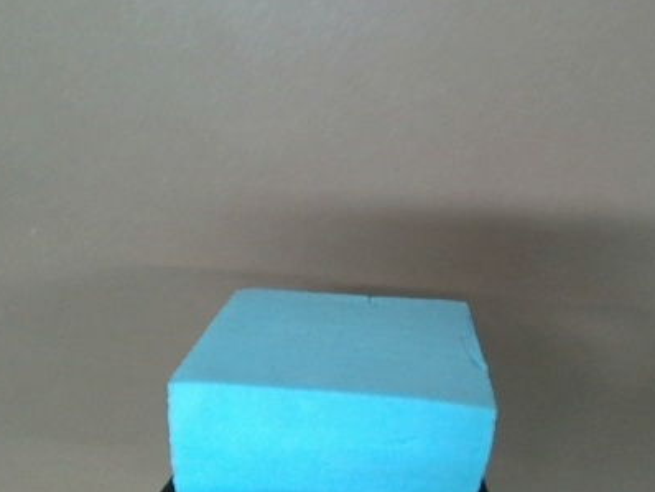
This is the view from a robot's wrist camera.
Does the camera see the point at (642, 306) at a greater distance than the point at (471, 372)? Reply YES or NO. YES.
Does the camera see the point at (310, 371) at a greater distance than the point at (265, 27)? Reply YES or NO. NO.
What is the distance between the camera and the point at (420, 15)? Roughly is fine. Somewhere near 21cm.
